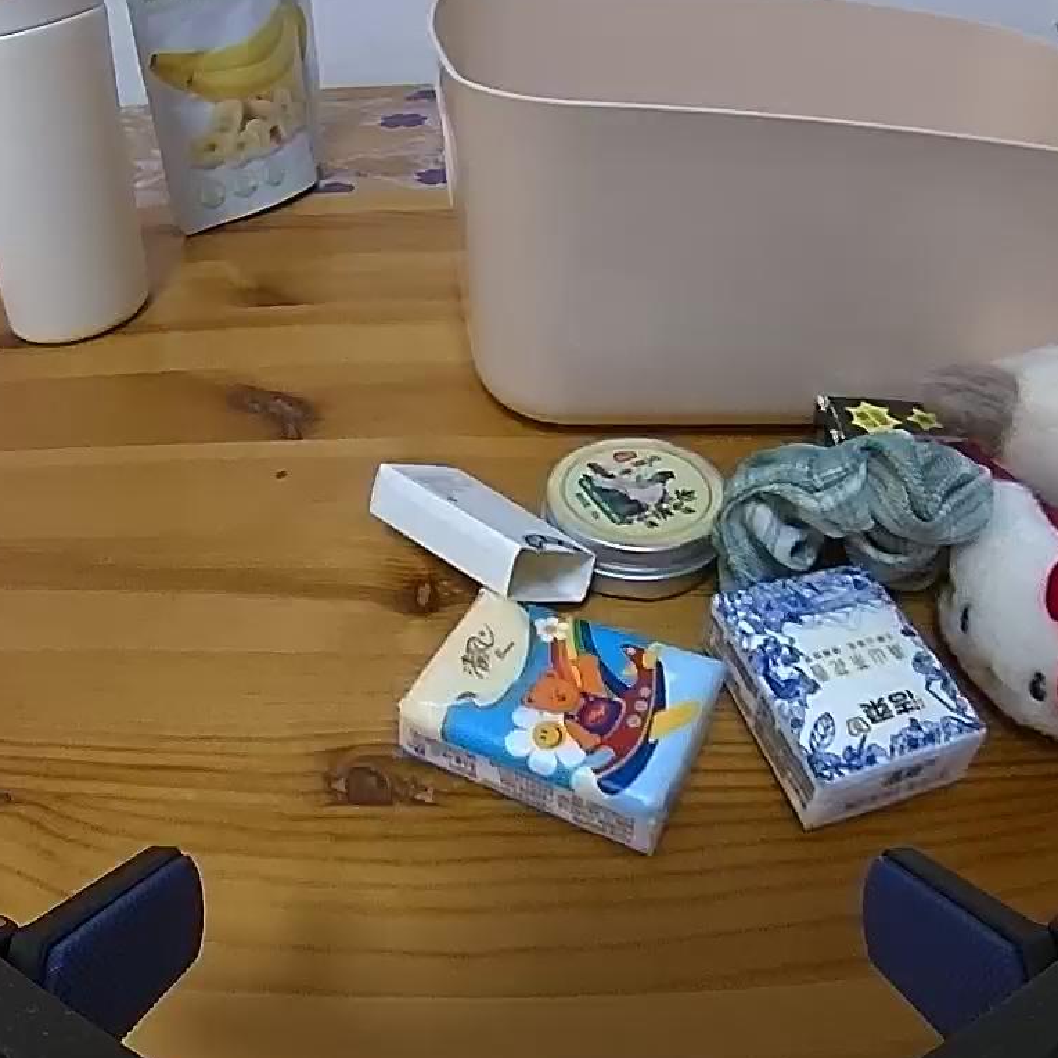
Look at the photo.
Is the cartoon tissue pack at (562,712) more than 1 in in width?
yes
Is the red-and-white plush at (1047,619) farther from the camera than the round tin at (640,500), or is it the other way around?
the round tin
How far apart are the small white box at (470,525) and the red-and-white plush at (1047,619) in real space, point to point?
5.7 in
